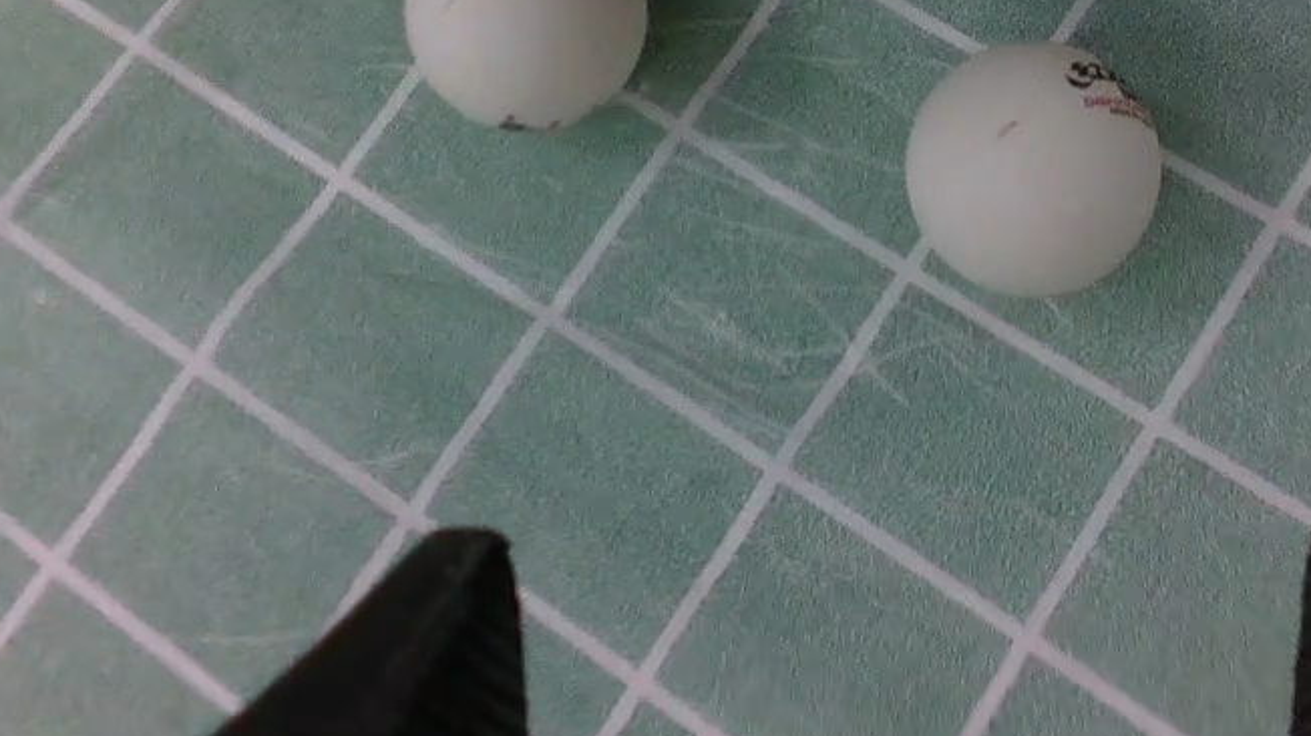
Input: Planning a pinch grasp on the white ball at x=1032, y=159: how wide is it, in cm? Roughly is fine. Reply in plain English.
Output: The white ball at x=1032, y=159 is roughly 3 cm across.
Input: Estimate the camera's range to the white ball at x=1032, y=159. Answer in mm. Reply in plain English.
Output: The white ball at x=1032, y=159 sits 245 mm from the camera.
